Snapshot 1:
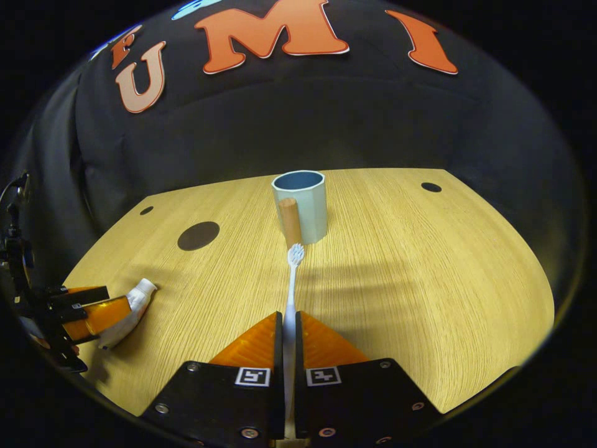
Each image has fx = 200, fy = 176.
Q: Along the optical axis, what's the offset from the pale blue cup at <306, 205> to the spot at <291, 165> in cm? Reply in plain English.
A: It's 27.3 cm deeper.
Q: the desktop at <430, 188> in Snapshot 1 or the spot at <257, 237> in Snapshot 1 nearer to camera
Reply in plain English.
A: The spot at <257, 237> in Snapshot 1 sits closer.
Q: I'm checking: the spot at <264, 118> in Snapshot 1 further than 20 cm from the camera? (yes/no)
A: yes
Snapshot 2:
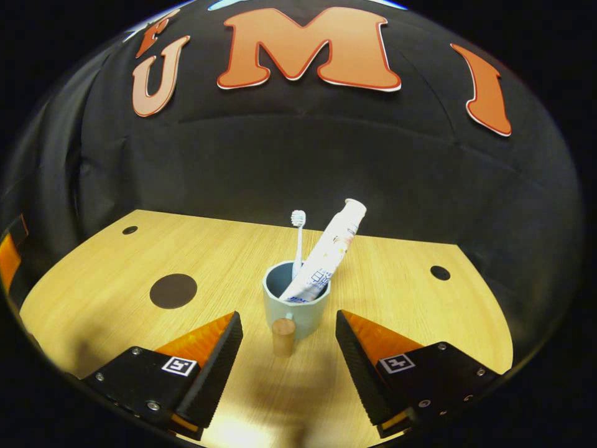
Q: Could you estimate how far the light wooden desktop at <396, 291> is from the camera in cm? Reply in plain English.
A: Depth: 31.0 cm.
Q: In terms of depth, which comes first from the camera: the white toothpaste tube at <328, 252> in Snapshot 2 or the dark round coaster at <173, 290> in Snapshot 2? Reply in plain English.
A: The nearer one is the white toothpaste tube.
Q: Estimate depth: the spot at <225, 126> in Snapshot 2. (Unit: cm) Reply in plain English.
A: The depth is 36.2 cm.
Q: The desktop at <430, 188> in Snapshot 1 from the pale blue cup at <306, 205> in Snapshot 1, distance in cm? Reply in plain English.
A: My estimate is 37.2 cm.
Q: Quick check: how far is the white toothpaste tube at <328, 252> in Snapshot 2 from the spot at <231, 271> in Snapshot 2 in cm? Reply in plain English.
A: Close to 21.9 cm.
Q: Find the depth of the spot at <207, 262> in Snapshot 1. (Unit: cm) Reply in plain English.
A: 30.0 cm.
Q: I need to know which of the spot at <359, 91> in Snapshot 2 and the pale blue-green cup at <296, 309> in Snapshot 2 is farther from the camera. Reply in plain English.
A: That would be the spot at <359, 91> in Snapshot 2.
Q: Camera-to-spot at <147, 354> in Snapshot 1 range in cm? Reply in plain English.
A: About 15.0 cm.
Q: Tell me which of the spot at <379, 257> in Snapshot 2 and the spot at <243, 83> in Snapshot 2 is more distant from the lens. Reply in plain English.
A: The spot at <379, 257> in Snapshot 2, I'd say.
